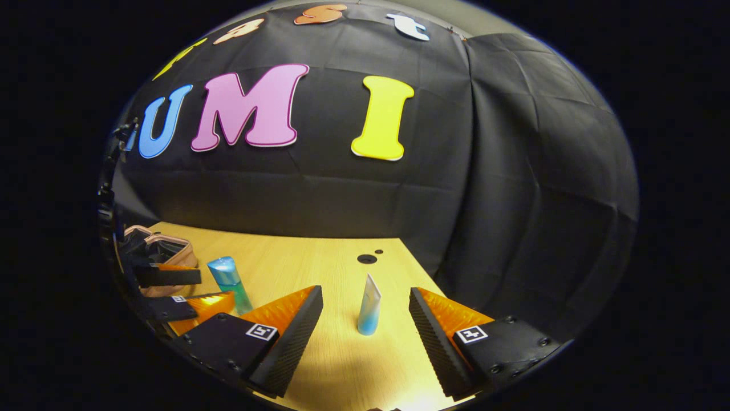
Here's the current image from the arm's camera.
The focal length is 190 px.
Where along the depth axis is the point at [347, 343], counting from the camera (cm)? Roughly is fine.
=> 21 centimeters
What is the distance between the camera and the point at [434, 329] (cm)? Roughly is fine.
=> 8 centimeters
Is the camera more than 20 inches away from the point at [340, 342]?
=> no
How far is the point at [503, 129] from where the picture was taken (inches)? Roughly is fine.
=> 18 inches
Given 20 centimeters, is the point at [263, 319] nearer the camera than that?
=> yes
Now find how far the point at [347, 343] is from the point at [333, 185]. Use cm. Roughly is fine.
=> 46 centimeters
